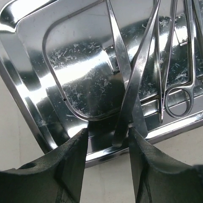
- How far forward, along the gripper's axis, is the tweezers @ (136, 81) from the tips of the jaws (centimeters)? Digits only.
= 2.8
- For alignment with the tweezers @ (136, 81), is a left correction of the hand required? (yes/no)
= No.
